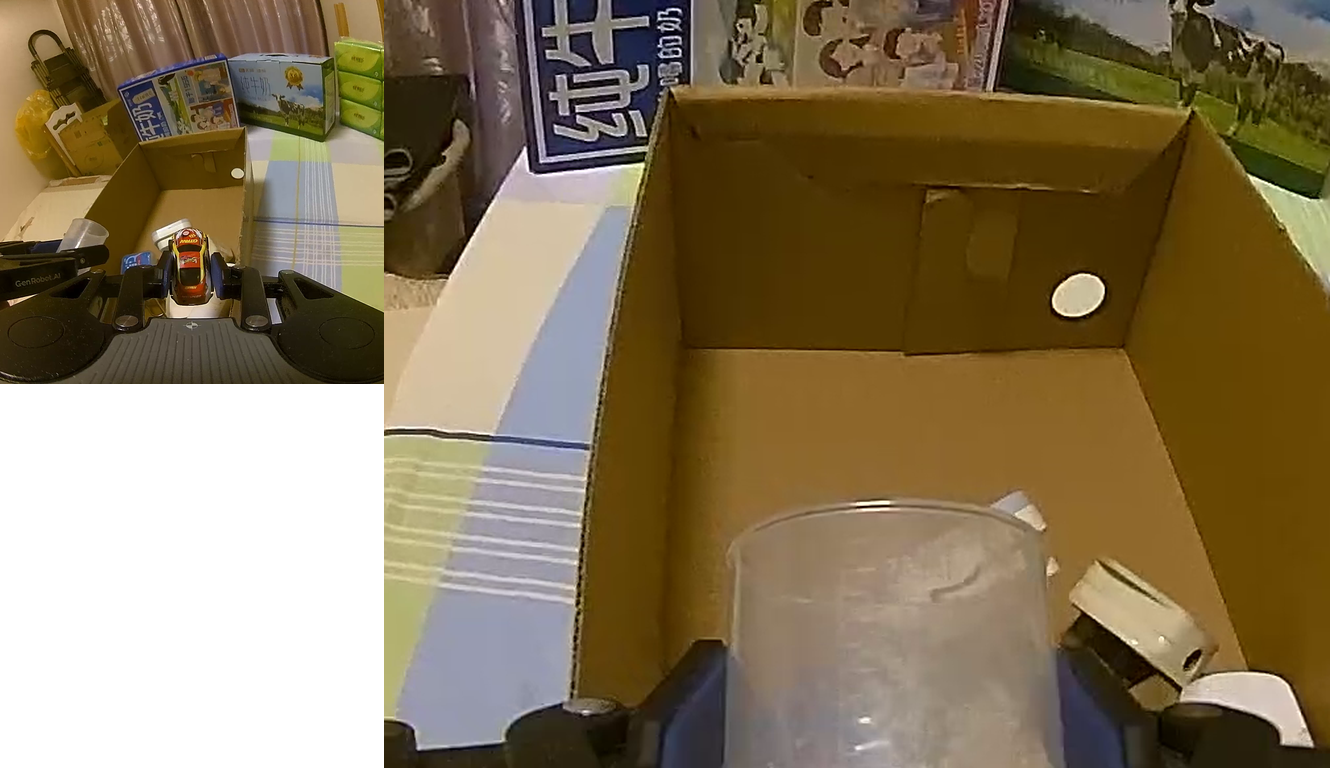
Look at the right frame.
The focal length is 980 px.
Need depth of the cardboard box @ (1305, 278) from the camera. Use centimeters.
29.3 cm, roughly.
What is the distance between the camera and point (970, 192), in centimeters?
I'd estimate 38.4 cm.
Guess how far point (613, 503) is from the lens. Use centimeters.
It's roughly 23.5 cm from the lens.
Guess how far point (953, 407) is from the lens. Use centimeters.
41.8 cm from the camera.
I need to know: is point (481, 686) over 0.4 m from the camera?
No.
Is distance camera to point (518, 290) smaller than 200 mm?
No.
